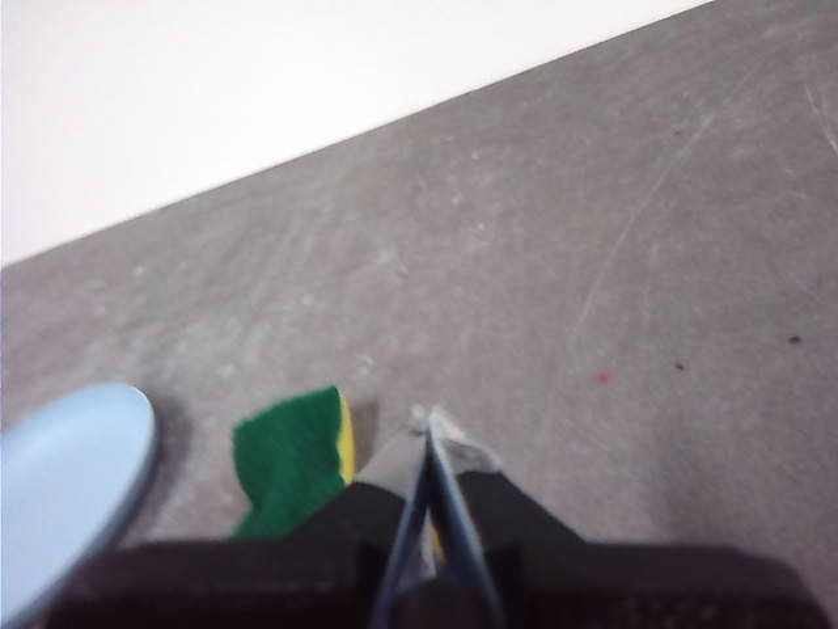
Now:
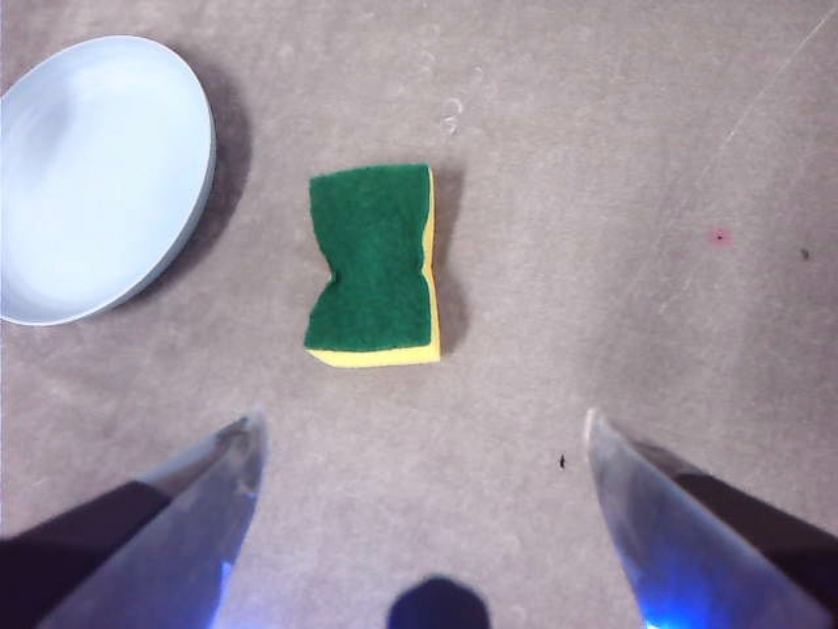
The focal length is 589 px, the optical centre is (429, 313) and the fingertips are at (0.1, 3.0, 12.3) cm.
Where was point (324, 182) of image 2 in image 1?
[245, 427]
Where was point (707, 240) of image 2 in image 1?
[594, 384]
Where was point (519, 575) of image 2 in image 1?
out of view
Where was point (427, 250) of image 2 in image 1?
[346, 459]
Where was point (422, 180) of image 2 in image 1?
[333, 397]
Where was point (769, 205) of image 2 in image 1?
[633, 345]
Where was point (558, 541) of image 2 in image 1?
out of view
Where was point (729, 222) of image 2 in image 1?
[607, 365]
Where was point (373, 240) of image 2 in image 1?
[290, 455]
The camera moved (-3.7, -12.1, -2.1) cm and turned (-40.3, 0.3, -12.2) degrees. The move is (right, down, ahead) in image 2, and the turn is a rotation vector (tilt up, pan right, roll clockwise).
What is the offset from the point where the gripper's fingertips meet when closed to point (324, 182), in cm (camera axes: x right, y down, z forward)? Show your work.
In image 1: (245, 427)
Lens distortion: small
With the camera's turn undone = (245, 427) rotated by (40.3, -0.3, 12.2) degrees = (240, -68)
Parallax in y = -68 − 182 = -250 px
Pixels from centre = -68 − 313 = -381 px
Depth = (focal length × move down − pixels from centre × move ahead) / parallax = (589 × (-12.1) − (-381) × (-2.1)) / (-250) = (-7126.9 − 800.1) / (-250) = -7927 / (-250) = 31.7 cm
Right of the camera = (x − centre x) × depth / focal length = (324 − 429) × 31.7 / 589 = -5.7 cm
Down from the camera = (y − centre y) × depth / focal length = (182 − 313) × 31.7 / 589 = -7.1 cm
Offset = (right, down, depth) − fingertips = (-5.7, -7.1, 31.7) − (0.1, 3.0, 12.3) = (-5.8, -10.1, 19.4) cm
If I closed now, would that point be between the fingertips? no
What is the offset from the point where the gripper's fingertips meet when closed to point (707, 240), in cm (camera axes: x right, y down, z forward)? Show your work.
In image 1: (594, 384)
Lens distortion: small
With the camera's turn undone = (594, 384) rotated by (40.3, -0.3, 12.2) degrees = (646, -28)
Parallax in y = -28 − 240 = -268 px
Pixels from centre = -28 − 313 = -341 px
Depth = (focal length × move down − pixels from centre × move ahead) / parallax = (589 × (-12.1) − (-341) × (-2.1)) / (-268) = (-7126.9 − 716.1) / (-268) = -7843 / (-268) = 29.3 cm
Right of the camera = (x − centre x) × depth / focal length = (707 − 429) × 29.3 / 589 = 13.8 cm
Down from the camera = (y − centre y) × depth / focal length = (240 − 313) × 29.3 / 589 = -3.6 cm
Offset = (right, down, depth) − fingertips = (13.8, -3.6, 29.3) − (0.1, 3.0, 12.3) = (13.7, -6.6, 17.0) cm
If I closed now, would that point be between the fingertips? no
